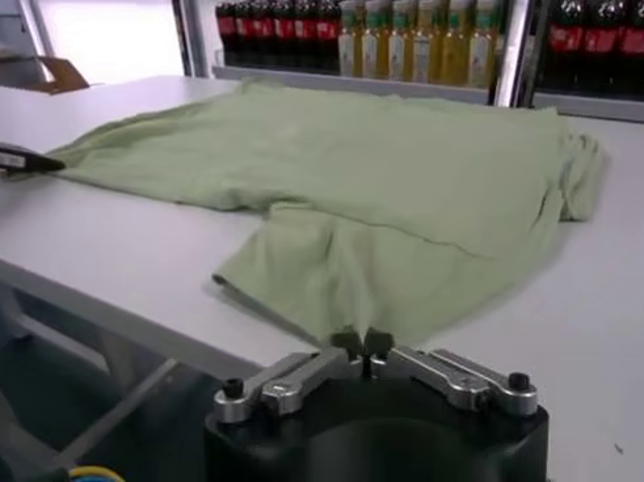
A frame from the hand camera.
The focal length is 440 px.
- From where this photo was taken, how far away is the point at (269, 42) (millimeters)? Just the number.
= 1307
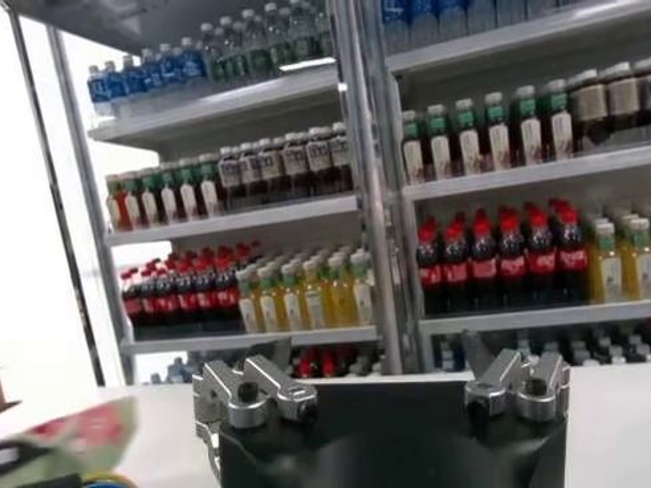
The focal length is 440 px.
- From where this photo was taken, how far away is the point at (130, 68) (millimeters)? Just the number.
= 1449
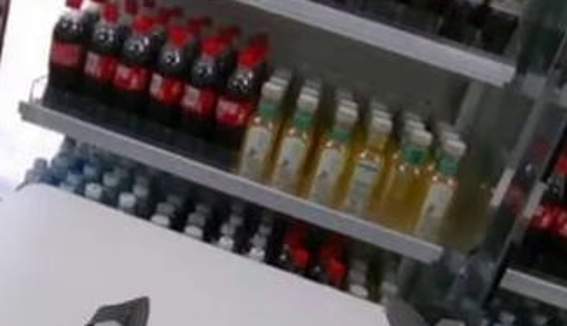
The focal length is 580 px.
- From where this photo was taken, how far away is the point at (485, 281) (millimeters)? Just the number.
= 1042
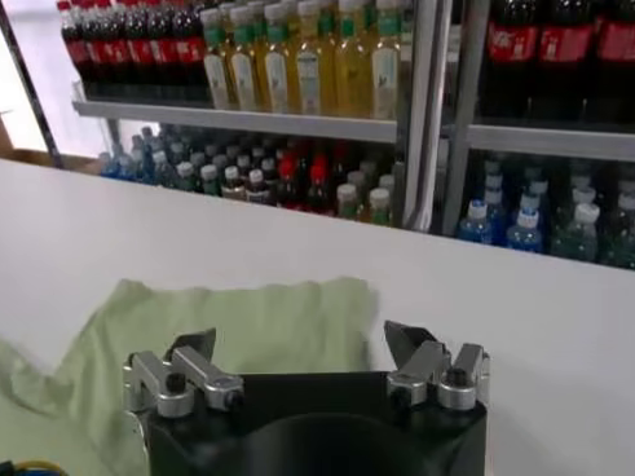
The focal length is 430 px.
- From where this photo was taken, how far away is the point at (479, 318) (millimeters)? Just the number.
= 248
